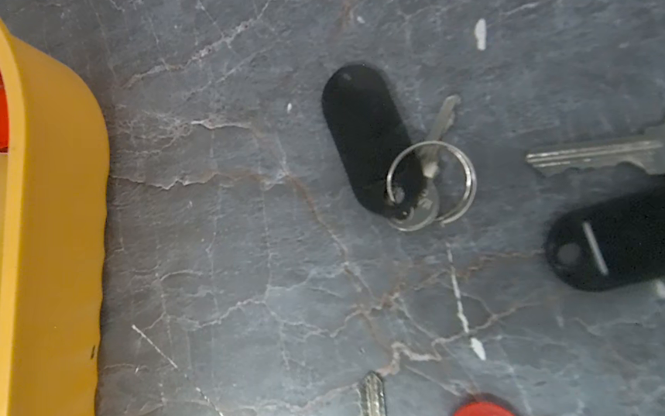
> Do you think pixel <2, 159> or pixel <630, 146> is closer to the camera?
Pixel <630, 146>.
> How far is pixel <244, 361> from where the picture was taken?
188mm.
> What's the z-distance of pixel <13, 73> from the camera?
131mm.
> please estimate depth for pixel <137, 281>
196mm.
